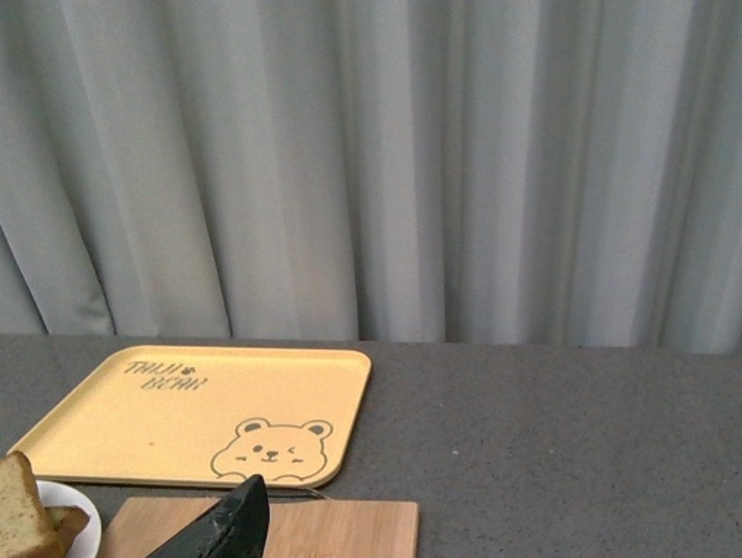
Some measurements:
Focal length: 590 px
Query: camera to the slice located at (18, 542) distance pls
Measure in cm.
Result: about 36.5 centimetres
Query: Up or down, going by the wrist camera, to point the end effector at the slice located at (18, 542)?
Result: down
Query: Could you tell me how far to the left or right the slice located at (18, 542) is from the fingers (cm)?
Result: left: 28.0 centimetres
